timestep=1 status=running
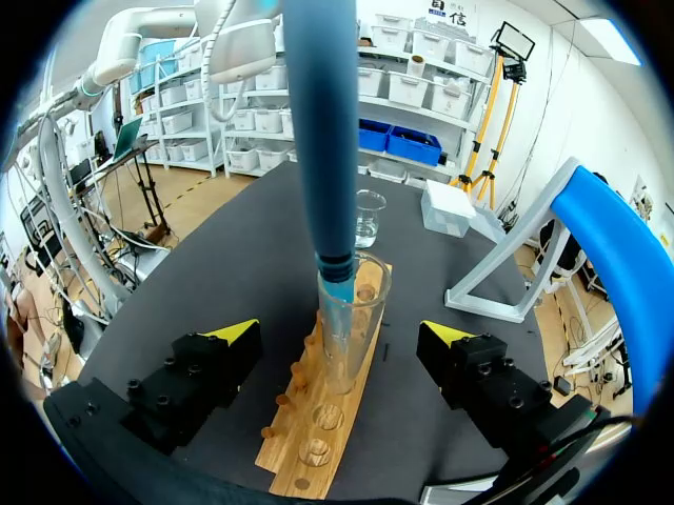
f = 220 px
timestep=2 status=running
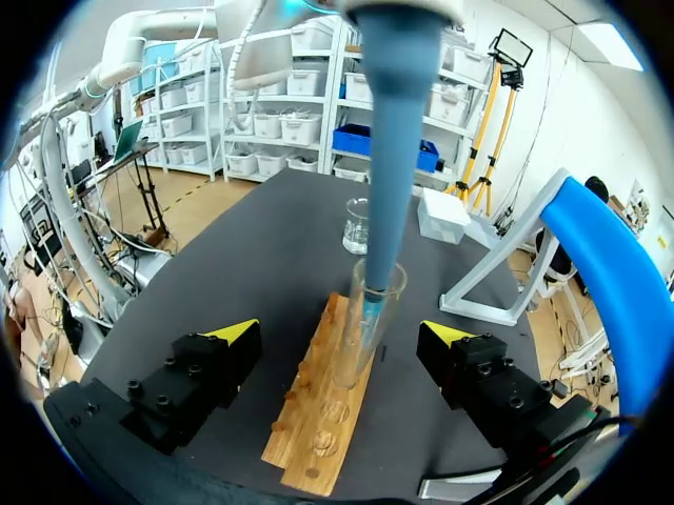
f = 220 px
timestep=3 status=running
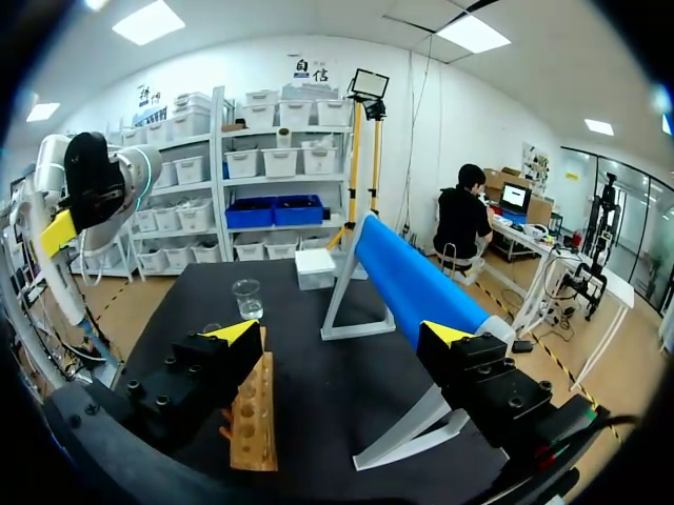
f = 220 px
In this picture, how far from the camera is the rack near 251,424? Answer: 18.5 cm
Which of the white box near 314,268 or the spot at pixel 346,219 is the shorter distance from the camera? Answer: The white box near 314,268
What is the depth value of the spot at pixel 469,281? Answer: 195.1 cm
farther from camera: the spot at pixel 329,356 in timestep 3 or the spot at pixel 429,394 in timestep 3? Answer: The spot at pixel 329,356 in timestep 3
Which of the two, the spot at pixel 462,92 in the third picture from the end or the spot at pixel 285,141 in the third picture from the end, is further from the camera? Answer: The spot at pixel 285,141 in the third picture from the end
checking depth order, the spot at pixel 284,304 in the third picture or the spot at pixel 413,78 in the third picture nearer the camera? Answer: The spot at pixel 284,304 in the third picture
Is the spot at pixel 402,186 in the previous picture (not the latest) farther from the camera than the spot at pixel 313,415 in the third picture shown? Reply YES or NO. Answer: NO
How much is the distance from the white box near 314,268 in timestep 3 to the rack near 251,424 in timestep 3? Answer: 44.5 cm
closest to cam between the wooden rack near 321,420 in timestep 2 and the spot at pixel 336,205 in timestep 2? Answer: The wooden rack near 321,420 in timestep 2
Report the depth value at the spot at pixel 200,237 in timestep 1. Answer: 36.2 cm
